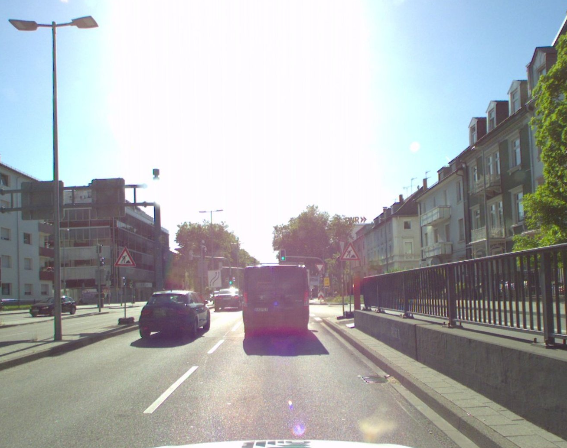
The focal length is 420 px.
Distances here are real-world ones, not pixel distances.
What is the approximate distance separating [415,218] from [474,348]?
195 feet

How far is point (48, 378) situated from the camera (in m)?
6.65

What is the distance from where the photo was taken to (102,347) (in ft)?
33.6

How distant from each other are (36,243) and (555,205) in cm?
4874

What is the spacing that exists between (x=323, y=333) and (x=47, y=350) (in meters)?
7.60

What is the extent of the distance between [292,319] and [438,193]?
121ft

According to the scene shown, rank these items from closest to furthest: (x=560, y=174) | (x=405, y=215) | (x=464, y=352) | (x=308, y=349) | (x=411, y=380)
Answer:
1. (x=464, y=352)
2. (x=411, y=380)
3. (x=308, y=349)
4. (x=560, y=174)
5. (x=405, y=215)

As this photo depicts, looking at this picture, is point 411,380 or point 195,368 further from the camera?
point 195,368

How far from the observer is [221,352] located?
9397 mm

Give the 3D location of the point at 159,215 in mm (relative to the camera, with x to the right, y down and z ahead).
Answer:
(-6230, -375, 21161)

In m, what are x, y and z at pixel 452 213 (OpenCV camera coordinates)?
(16.17, -0.81, 41.30)

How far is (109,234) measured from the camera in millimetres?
69346

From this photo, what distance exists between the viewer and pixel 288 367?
761 centimetres

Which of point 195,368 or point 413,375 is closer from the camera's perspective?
point 413,375

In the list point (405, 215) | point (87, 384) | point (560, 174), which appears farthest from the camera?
point (405, 215)

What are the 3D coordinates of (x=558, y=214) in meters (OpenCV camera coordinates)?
(11.06, -0.29, 17.43)

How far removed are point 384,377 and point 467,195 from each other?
34.6 m

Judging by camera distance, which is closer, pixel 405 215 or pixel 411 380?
pixel 411 380

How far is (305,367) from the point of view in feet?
24.5

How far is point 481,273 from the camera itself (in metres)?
5.70

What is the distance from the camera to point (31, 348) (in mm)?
9144

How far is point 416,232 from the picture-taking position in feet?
203

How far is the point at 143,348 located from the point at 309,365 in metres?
4.67
